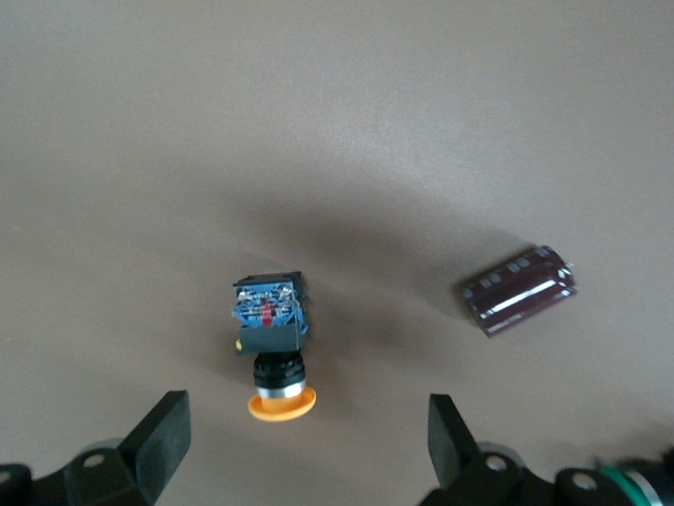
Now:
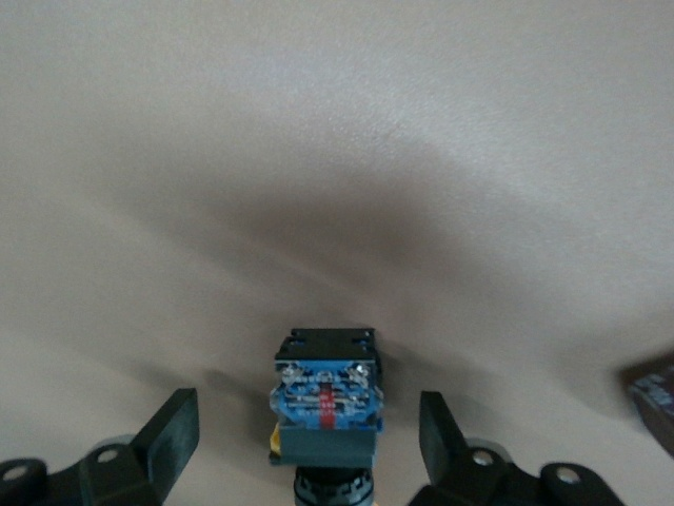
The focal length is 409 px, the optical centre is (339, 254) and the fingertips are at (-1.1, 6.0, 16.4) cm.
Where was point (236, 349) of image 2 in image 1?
[211, 290]
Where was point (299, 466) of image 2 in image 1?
[254, 355]
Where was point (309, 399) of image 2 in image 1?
[255, 309]
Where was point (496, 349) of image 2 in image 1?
[379, 276]
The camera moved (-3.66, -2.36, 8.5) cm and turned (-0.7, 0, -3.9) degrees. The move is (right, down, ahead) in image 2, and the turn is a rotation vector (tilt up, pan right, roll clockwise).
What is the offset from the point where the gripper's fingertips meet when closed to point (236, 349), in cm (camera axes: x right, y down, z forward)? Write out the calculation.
Same point in image 1: (211, 290)
Lens distortion: small
With the camera's turn undone = (211, 290) rotated by (0.7, 0, 3.9) degrees = (209, 276)
Shift in y = 276 − 349 = -73 px
Pixels from centre = 276 − 254 = 22 px
Depth = (focal length × move down − pixels from centre × move ahead) ÷ shift = (409 × (-2.36) − 22 × 8.5) ÷ (-73) = (-965.24 − 187) ÷ (-73) = -1152.24 ÷ (-73) = 15.8 cm
Right of the camera = (x − centre x) × depth ÷ focal length = (236 − 339) × 15.8 ÷ 409 = -4.0 cm
Down from the camera = (y − centre y) × depth ÷ focal length = (349 − 254) × 15.8 ÷ 409 = 3.7 cm
Offset = (right, down, depth) − fingertips = (-4.0, 3.7, 15.8) − (-1.1, 6.0, 16.4) = (-2.9, -2.3, -0.6) cm
Is that point where the fingertips would close? no
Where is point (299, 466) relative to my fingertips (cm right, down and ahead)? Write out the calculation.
Same point in image 1: (254, 355)
Lens distortion: small
With the camera's turn undone = (254, 355) rotated by (0.7, 0, 3.9) degrees = (248, 344)
Shift in y = 344 − 466 = -122 px
Pixels from centre = 344 − 254 = 90 px
Depth = (focal length × move down − pixels from centre × move ahead) ÷ shift = (409 × (-2.36) − 90 × 8.5) ÷ (-122) = (-965.24 − 765) ÷ (-122) = -1730.24 ÷ (-122) = 14.2 cm
Right of the camera = (x − centre x) × depth ÷ focal length = (299 − 339) × 14.2 ÷ 409 = -1.4 cm
Down from the camera = (y − centre y) × depth ÷ focal length = (466 − 254) × 14.2 ÷ 409 = 7.4 cm
Offset = (right, down, depth) − fingertips = (-1.4, 7.4, 14.2) − (-1.1, 6.0, 16.4) = (-0.3, 1.4, -2.2) cm
Is that point where the fingertips would close? maybe
